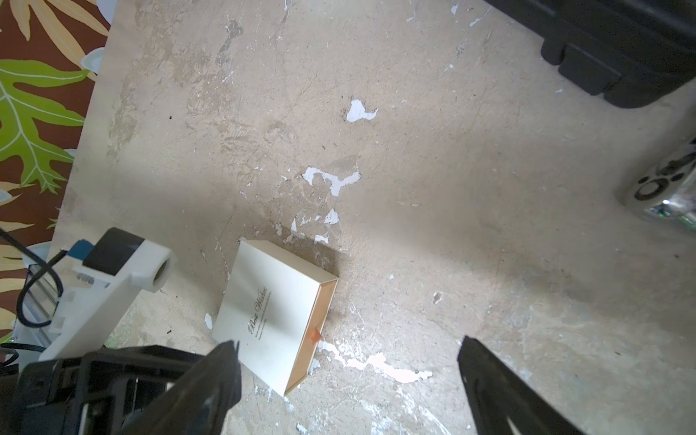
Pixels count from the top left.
The depth of the box at x=271, y=313 is 21 cm.
In the photo, the box at x=271, y=313 is found to the left of the gripper.
